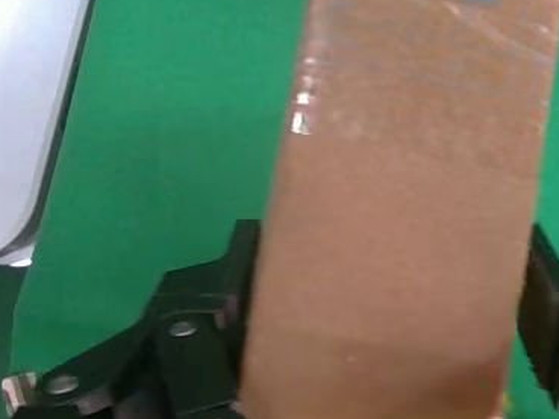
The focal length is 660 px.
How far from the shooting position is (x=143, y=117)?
0.409 metres

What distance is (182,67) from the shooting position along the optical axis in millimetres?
407

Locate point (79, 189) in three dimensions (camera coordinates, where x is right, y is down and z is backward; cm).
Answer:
(-11.8, -1.1, -41.1)

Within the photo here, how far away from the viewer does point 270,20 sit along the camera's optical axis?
1.302 feet

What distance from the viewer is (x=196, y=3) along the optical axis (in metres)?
0.411

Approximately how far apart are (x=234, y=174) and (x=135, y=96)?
80mm

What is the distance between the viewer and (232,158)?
0.393 metres

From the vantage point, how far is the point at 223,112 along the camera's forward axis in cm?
39.8

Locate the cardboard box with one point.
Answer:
(415,173)

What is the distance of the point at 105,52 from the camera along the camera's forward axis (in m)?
0.421

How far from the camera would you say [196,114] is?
1.318 ft

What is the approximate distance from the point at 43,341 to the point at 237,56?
20.2cm

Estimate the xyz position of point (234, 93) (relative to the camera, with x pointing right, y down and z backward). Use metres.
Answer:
(-0.025, -0.069, -0.397)
